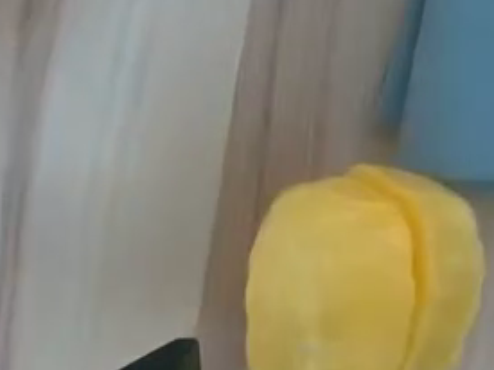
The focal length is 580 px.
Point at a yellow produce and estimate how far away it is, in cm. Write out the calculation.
Pixel: (361, 320)
Edge pixels: (245, 316), (462, 347)
Span in the image = sqrt((462 - 245)**2 + (347 - 316)**2) = 219 px
Physical span ~ 4.4 cm
Distance from the camera = focal length * physical span / span in the image = 580 * 4.4 / 219 = 11.7 cm
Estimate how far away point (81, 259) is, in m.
0.133
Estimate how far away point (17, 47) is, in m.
0.121
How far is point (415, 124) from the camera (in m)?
0.125
